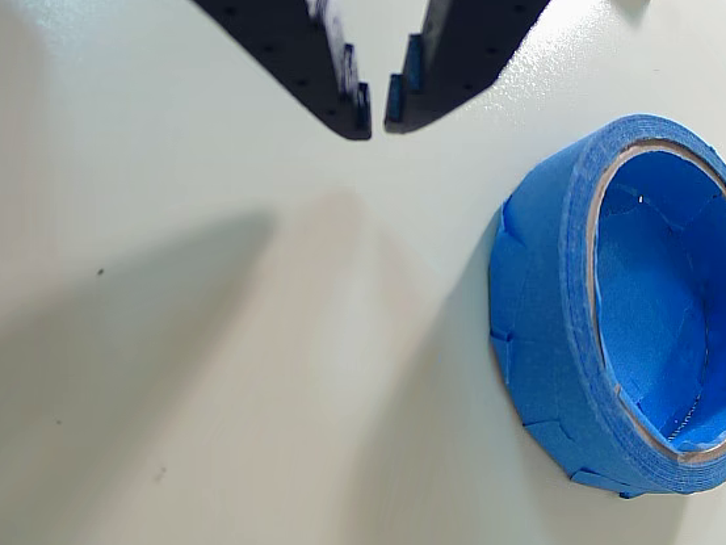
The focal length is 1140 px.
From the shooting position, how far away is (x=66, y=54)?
5.94 inches

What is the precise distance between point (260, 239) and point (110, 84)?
0.032 m

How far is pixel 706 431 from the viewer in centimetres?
22.9

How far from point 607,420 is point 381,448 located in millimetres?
43

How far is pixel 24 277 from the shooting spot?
139mm

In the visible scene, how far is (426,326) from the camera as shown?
0.192m

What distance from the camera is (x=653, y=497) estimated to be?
23.2cm

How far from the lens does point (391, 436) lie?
18.4 cm

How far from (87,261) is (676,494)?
14.3cm

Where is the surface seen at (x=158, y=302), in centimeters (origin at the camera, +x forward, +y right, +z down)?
(15.7, -2.8, 0.4)

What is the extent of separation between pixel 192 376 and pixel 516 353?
0.066m

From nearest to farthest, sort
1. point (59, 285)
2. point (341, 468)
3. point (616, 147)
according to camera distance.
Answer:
1. point (59, 285)
2. point (341, 468)
3. point (616, 147)

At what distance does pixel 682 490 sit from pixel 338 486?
0.075 m

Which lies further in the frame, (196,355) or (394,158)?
(394,158)

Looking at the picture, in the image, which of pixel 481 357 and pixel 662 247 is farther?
pixel 662 247

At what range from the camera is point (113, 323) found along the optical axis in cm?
15.1

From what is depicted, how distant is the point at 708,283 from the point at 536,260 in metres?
0.061

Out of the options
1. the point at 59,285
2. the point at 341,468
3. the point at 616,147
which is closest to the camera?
the point at 59,285

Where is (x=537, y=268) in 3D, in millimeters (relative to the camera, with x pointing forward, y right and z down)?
(198, 30, -1)

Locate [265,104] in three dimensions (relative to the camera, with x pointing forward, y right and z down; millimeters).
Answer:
(173, -15, -26)

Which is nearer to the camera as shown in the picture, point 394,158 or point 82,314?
point 82,314

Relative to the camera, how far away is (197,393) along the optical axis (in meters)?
0.159

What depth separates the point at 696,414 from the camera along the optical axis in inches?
9.25
